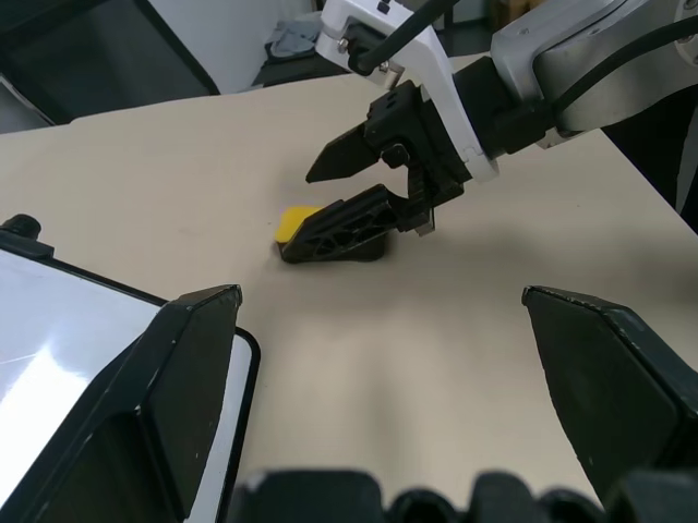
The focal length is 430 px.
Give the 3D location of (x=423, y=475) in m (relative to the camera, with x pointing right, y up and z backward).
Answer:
(0.031, -0.086, -0.173)

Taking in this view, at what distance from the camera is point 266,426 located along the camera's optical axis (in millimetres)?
197

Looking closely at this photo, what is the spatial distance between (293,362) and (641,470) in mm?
174

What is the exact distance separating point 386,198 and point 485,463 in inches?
5.19

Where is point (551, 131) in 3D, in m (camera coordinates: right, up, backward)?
(0.097, 0.064, -0.205)

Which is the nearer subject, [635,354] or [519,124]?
[635,354]

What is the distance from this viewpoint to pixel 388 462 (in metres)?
0.180

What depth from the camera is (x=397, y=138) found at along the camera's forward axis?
0.734 feet

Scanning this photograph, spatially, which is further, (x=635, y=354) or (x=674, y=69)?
(x=674, y=69)

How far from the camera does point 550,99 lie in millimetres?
194

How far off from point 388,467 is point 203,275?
165 millimetres

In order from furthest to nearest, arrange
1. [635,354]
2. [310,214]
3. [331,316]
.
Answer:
[310,214], [331,316], [635,354]

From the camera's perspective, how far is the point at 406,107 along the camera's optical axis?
0.690 ft

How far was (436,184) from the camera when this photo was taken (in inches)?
9.13

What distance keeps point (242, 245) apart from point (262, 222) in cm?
2.7

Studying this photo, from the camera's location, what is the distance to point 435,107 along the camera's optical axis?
0.681 feet

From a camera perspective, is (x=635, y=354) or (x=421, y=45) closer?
(x=635, y=354)

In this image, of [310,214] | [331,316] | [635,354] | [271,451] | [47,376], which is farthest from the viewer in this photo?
[310,214]

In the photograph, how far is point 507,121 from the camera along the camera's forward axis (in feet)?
0.656

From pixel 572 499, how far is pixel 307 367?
0.573 feet

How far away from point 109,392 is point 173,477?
1.7cm

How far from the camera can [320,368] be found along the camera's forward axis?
0.218 metres

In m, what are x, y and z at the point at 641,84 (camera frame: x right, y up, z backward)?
(0.123, 0.076, -0.178)
